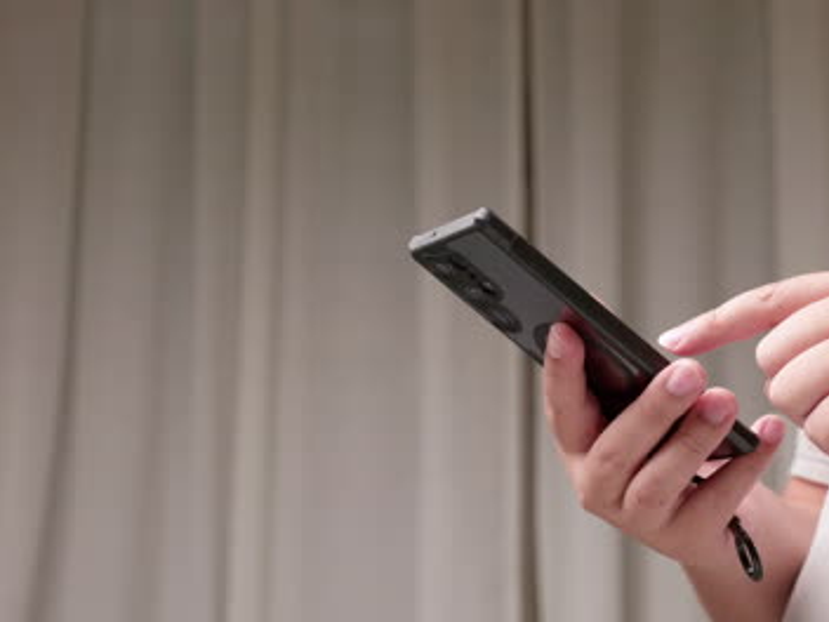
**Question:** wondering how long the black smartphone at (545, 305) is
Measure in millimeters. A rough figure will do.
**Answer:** 155

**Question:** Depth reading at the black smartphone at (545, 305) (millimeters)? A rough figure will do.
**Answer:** 740

